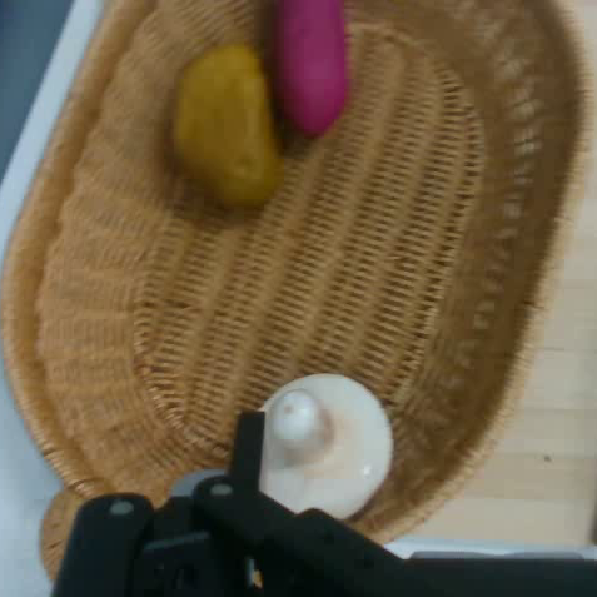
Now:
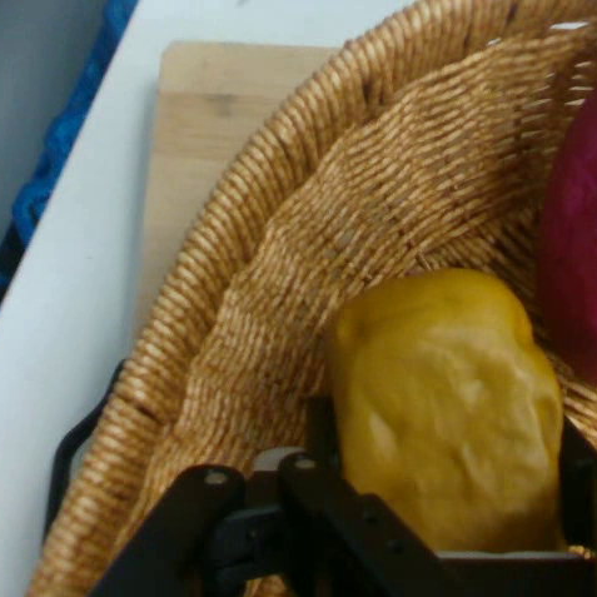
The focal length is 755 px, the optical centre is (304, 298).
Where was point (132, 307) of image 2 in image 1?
hidden
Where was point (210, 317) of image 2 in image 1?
[113, 68]
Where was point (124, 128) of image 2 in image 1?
[90, 16]
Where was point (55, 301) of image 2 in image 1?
[57, 108]
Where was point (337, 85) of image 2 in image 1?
out of view
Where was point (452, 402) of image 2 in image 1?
[210, 87]
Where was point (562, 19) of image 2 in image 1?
out of view
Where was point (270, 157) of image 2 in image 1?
out of view
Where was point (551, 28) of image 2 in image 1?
out of view
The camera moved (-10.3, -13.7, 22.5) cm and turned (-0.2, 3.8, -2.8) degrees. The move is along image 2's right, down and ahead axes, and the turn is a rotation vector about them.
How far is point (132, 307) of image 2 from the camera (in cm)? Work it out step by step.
Same point in image 1: hidden, so can't triangulate
Depth: about 26.7 cm
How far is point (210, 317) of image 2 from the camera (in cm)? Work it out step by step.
Same point in image 1: (113, 68)
Lens distortion: small
Corrected for the turn = (113, 68) rotated by (0.2, -3.8, 2.8) degrees = (70, 50)
Shift in y = 50 - 317 = -267 px
Pixels from centre = 50 - 298 = -248 px
Depth = (focal length * move down - pixels from centre * move ahead) / shift = (755 * (-13.7) - (-248) * 22.5) / (-267) = (-10343.5 - (-5580)) / (-267) = -4763.5 / (-267) = 17.8 cm
